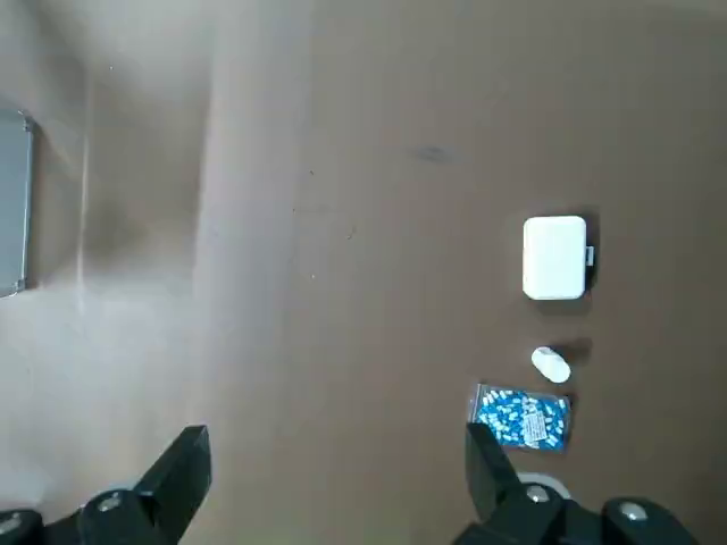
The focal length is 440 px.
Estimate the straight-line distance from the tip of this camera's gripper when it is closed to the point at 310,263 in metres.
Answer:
0.464

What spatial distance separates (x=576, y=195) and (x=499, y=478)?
1.839ft

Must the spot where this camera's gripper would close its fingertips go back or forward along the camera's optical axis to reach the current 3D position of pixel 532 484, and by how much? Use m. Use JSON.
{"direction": "back", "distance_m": 0.056}

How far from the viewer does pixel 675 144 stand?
0.571m

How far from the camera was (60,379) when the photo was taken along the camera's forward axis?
2.120ft

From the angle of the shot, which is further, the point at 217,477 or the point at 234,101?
the point at 217,477

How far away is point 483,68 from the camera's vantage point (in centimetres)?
56.6

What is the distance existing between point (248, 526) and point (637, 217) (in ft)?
2.359

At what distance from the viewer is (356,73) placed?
571 millimetres

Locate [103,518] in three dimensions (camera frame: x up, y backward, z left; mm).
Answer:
(-51, -91, 55)

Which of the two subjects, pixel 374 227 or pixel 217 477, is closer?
pixel 374 227

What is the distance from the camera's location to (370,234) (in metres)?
0.601

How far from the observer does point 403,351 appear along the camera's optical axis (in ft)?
2.041

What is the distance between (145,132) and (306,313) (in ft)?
1.078

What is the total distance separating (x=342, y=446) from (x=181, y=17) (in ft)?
2.063

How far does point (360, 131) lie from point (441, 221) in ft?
0.531

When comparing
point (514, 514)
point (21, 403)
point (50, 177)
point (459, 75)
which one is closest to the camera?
point (514, 514)

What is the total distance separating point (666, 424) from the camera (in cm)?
62.5

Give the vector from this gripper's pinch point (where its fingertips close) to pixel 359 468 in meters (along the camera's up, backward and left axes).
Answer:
(-0.233, -0.493, 0.000)

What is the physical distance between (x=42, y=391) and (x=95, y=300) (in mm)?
167

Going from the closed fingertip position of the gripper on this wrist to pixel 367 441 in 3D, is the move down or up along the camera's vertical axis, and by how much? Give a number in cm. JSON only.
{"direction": "down", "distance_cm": 19.0}

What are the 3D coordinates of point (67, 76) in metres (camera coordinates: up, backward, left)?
(0.265, -0.584, 0.398)

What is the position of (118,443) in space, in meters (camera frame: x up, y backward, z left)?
(-0.255, -0.657, 0.371)

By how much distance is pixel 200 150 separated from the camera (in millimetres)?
592

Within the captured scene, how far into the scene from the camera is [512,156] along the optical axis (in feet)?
1.903

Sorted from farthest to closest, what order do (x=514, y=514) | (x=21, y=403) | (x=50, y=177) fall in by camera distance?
(x=21, y=403), (x=50, y=177), (x=514, y=514)

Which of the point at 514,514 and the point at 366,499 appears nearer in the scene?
the point at 514,514
